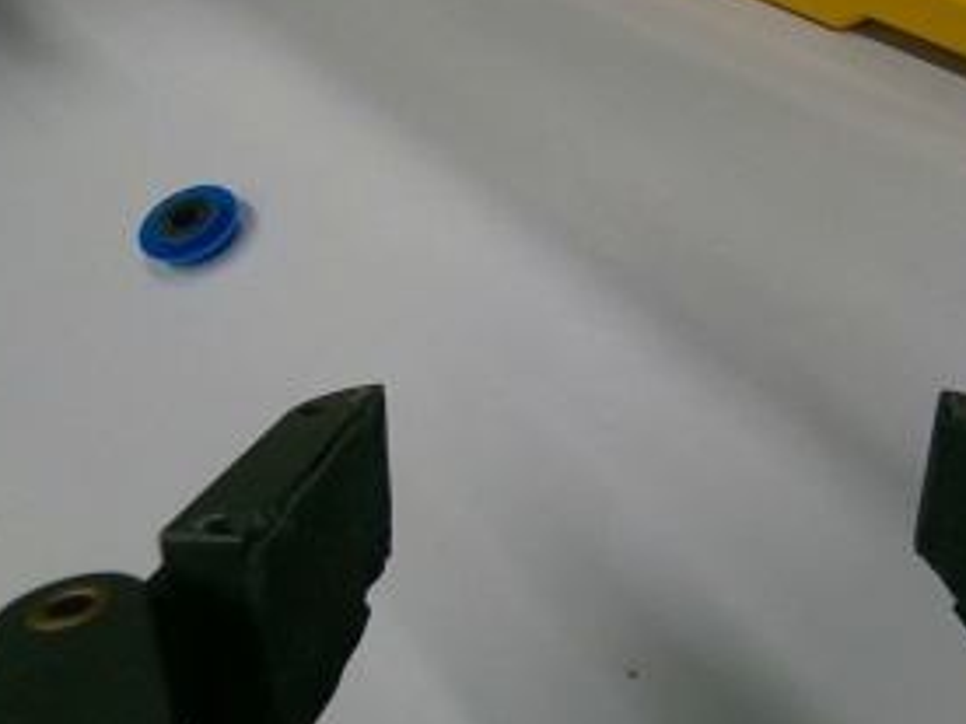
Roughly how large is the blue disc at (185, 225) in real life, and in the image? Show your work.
Physical size ≈ 2.7 cm
Endpoints: (141, 225), (236, 225)
Size in the image = 236 − 141 = 95 px
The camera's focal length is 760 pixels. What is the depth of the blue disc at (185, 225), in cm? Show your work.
Distance from the camera = focal length × physical size ÷ size in the image = 760 × 2.7 ÷ 95 = 21.6 cm
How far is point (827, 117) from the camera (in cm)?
21.7
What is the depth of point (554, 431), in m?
0.175
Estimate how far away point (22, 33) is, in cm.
30.9
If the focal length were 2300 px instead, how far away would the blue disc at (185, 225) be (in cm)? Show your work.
Distance from the camera = focal length × physical size ÷ size in the image = 2300 × 2.7 ÷ 95 = 65.4 cm
